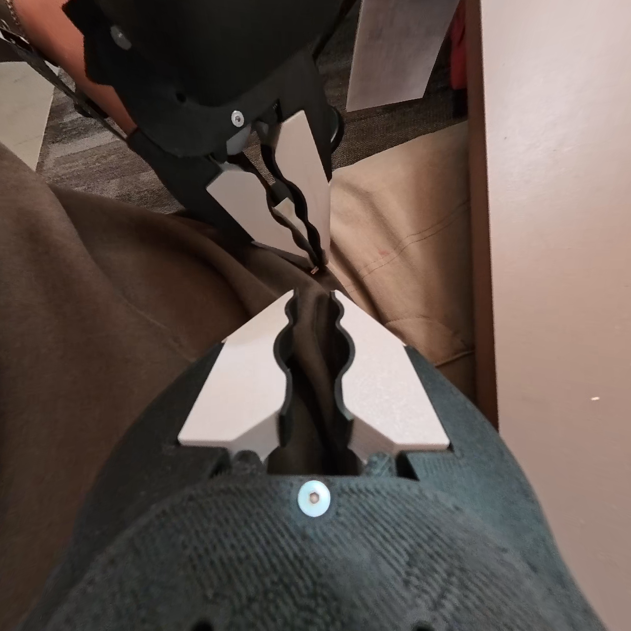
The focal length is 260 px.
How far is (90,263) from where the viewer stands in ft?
0.414

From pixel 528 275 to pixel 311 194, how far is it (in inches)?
4.67

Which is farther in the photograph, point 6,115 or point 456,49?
point 6,115

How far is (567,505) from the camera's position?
3.61 inches

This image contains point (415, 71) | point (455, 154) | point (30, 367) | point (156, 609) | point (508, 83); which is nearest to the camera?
point (156, 609)

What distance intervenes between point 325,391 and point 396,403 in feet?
0.178

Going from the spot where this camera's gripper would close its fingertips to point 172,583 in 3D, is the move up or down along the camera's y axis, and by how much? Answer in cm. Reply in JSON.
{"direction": "down", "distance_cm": 5.5}

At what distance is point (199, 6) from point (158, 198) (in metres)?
1.454

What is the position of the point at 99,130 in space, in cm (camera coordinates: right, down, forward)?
(-116.8, -99.9, 143.1)

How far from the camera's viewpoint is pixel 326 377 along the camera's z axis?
4.92 inches

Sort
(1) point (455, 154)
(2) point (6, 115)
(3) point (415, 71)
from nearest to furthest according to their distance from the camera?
(1) point (455, 154) → (3) point (415, 71) → (2) point (6, 115)

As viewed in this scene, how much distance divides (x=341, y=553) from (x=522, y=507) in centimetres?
3.8

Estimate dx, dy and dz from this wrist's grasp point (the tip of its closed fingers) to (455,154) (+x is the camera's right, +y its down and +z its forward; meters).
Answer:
(0.114, -0.115, 0.062)

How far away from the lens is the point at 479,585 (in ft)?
0.132

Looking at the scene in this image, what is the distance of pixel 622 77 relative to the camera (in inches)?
4.24

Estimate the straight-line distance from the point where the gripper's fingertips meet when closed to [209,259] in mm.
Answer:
64

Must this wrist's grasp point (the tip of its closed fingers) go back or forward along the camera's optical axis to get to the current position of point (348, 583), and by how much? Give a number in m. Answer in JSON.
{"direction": "back", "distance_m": 0.112}

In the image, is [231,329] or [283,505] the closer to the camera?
[283,505]

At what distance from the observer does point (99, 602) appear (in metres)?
0.038

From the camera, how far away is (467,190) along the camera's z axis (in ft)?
0.660

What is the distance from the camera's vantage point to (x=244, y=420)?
68 mm

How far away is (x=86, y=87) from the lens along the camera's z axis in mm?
123

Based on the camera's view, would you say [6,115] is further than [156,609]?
Yes

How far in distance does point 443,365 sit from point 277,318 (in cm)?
12.0

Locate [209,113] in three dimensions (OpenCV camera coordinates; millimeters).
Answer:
(-45, -85, 112)

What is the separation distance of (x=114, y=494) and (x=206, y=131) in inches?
5.21

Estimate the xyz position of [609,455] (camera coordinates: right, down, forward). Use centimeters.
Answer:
(10.0, 4.8, 9.0)
